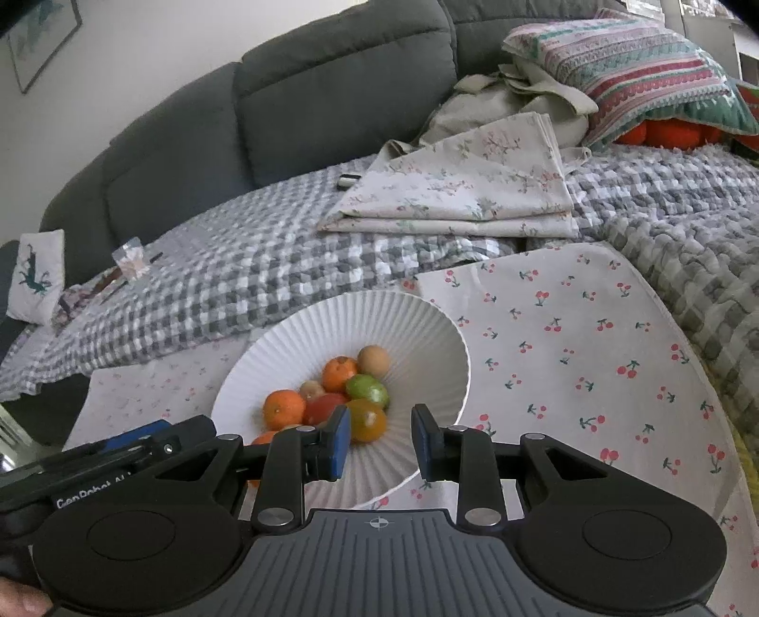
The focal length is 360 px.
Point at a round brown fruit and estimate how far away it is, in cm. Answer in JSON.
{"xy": [373, 359], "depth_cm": 28.0}
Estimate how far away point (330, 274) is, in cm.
39.4
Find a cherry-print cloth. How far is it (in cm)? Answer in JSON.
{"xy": [578, 354], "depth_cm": 23.7}
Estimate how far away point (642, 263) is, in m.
0.247
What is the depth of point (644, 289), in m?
0.230
